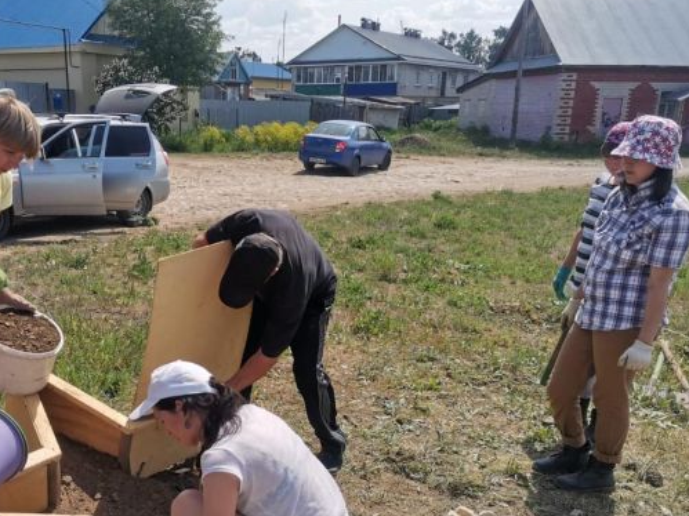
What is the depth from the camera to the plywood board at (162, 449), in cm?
369.9
